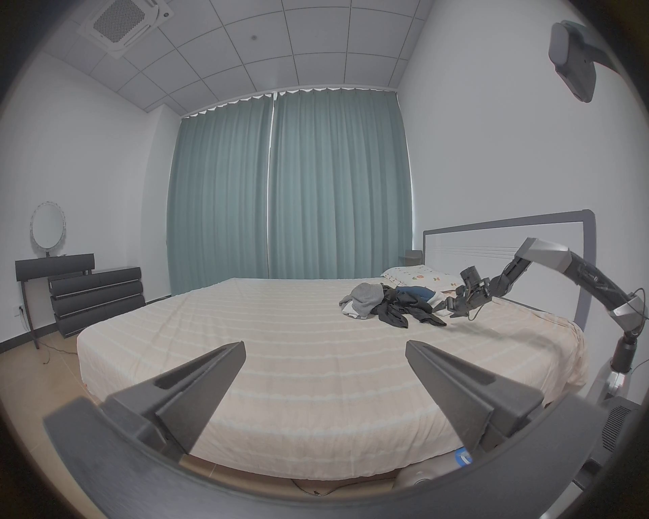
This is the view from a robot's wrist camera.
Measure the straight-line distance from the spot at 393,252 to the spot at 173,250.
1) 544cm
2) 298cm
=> 2
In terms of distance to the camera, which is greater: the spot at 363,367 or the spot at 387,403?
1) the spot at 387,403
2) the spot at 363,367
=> 2
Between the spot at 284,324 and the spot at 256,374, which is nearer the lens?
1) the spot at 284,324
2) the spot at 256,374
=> 2
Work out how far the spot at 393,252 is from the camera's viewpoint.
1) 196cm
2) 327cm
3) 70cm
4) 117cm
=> 1
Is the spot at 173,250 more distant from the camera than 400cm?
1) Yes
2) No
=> 2
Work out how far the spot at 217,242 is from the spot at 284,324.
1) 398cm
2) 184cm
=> 2
